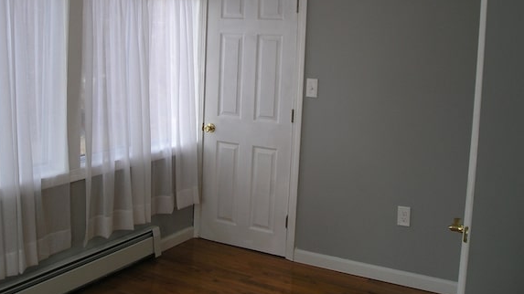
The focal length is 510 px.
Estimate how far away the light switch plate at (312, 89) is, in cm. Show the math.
Edge pixels: (312, 78), (311, 97)
Actual span ≈ 13.7 cm
Span in the image = √((312 − 311)² + (97 − 78)²) = 19 px
Depth = focal length × actual span ÷ span in the image = 510 × 13.7 ÷ 19 = 367.7 cm
